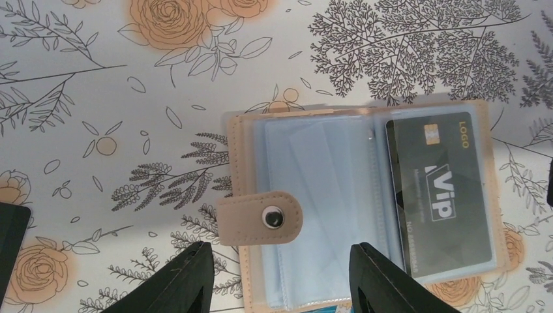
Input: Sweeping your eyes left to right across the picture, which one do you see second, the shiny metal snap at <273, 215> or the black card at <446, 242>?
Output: the black card
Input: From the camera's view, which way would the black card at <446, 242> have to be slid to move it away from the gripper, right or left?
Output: right
